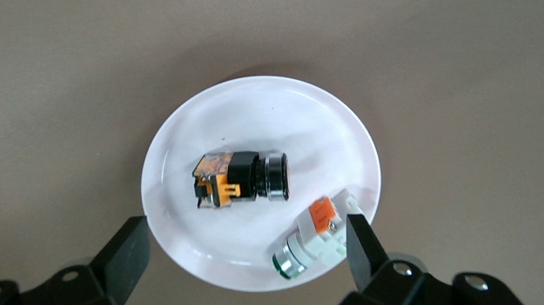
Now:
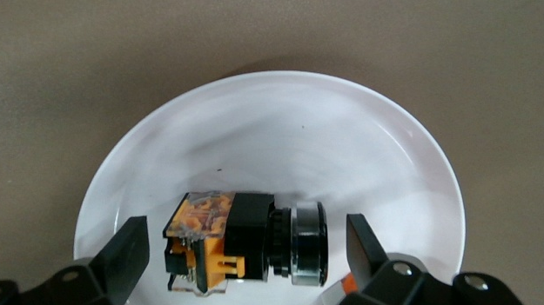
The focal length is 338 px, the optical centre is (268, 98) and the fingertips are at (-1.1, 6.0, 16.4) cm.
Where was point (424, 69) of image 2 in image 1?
[347, 67]
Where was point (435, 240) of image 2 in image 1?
[366, 176]
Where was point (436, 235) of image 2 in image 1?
[366, 173]
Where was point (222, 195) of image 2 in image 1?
[225, 154]
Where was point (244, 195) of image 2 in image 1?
[239, 153]
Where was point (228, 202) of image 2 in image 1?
[229, 157]
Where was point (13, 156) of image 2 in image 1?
[100, 139]
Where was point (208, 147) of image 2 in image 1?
[216, 125]
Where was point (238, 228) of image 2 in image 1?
[235, 169]
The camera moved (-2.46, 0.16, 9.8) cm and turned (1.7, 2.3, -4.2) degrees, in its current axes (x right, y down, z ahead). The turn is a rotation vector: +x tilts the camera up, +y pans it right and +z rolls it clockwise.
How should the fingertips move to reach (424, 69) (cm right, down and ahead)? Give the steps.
Match in image 1: (347, 67)
Lens distortion: small
Corrected for the turn = (347, 67) rotated by (-1.7, -2.3, 4.2) degrees = (334, 83)
Parallax in x = 334 - 424 = -90 px
Pixels from centre = 334 - 268 = 66 px
Depth = (focal length * move right - pixels from centre * move ahead) / parallax = (338 * (-2.46) - 66 * 9.8) / (-90) = (-831.48 - 646.8) / (-90) = -1478.28 / (-90) = 16.4 cm
Right of the camera = (x - centre x) * depth / focal length = (424 - 268) * 16.4 / 338 = 7.6 cm
Down from the camera = (y - centre y) * depth / focal length = (69 - 98) * 16.4 / 338 = -1.4 cm
Offset = (right, down, depth) - fingertips = (7.6, -1.4, 16.4) - (-1.1, 6.0, 16.4) = (8.7, -7.4, 0.0) cm
Would closing now pinch that exact spot? no
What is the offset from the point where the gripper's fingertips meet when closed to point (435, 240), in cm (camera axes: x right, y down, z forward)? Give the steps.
Match in image 1: (366, 176)
Lens distortion: small
Corrected for the turn = (366, 176) rotated by (-1.7, -2.3, 4.2) degrees = (346, 192)
Parallax in x = 346 - 435 = -89 px
Pixels from centre = 346 - 268 = 78 px
Depth = (focal length * move right - pixels from centre * move ahead) / parallax = (338 * (-2.46) - 78 * 9.8) / (-89) = (-831.48 - 764.4) / (-89) = -1595.88 / (-89) = 17.9 cm
Right of the camera = (x - centre x) * depth / focal length = (435 - 268) * 17.9 / 338 = 8.8 cm
Down from the camera = (y - centre y) * depth / focal length = (240 - 98) * 17.9 / 338 = 7.5 cm
Offset = (right, down, depth) - fingertips = (8.8, 7.5, 17.9) - (-1.1, 6.0, 16.4) = (9.9, 1.5, 1.5) cm
Would closing now pinch that exact spot? no
